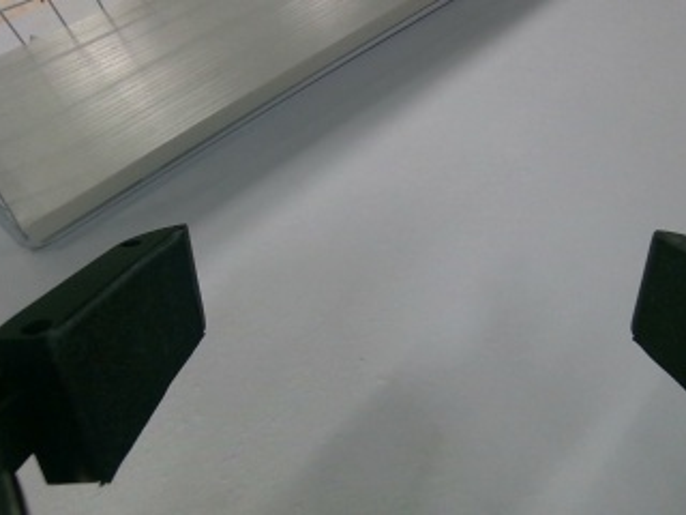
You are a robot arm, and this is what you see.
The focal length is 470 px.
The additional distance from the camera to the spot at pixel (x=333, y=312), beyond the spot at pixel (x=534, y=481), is 0.043 m.
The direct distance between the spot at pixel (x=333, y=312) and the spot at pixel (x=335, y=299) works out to 0.005 m.
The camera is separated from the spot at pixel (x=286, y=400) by 0.155 m.
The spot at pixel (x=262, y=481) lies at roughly 0.141 m from the camera.
